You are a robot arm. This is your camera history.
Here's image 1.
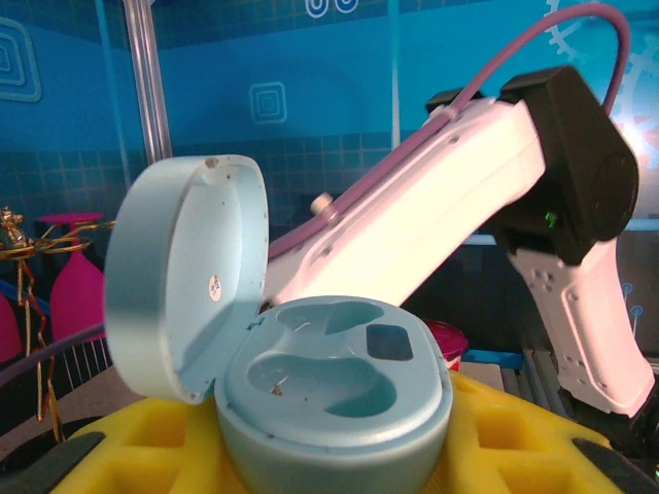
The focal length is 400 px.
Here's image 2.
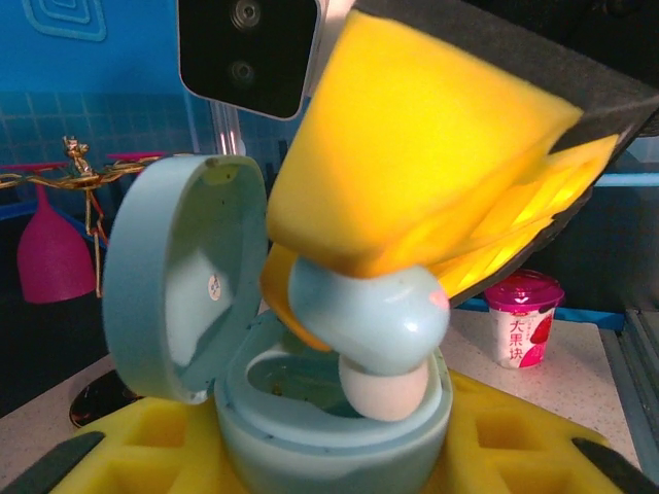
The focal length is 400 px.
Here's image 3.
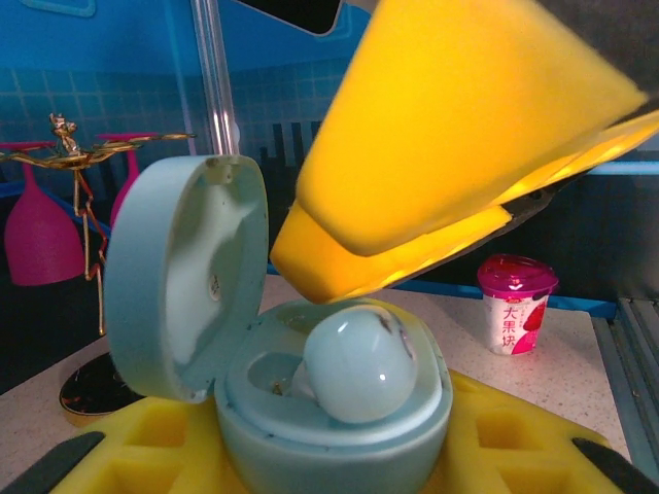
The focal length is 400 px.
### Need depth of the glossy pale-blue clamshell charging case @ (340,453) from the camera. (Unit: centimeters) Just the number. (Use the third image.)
5.6

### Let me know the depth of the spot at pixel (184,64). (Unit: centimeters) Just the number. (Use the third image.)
75.8

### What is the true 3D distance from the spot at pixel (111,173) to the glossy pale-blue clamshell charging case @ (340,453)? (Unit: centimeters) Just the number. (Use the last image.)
70.8

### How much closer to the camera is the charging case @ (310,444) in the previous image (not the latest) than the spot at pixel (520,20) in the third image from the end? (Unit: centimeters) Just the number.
56.6

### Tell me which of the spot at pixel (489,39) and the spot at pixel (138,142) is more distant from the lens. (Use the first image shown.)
spot at pixel (138,142)

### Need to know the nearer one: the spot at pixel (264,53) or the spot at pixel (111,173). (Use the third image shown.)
spot at pixel (111,173)

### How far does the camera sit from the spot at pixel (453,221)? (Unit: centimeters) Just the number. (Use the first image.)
21.1

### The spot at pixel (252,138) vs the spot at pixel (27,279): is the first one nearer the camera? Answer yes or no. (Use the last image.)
no

